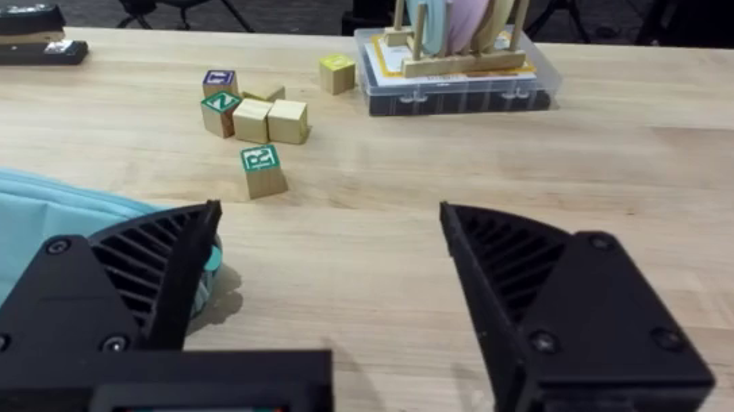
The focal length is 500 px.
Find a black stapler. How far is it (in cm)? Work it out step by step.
Location: (12, 37)
Edge pixels: (3, 10), (3, 64)
Span in the image = 64 - 10 = 54 px
Physical span ≈ 6.1 cm
Depth = focal length * physical span / span in the image = 500 * 6.1 / 54 = 56.5 cm
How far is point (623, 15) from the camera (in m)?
2.541
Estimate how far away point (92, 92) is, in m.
0.536
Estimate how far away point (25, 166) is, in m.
0.442
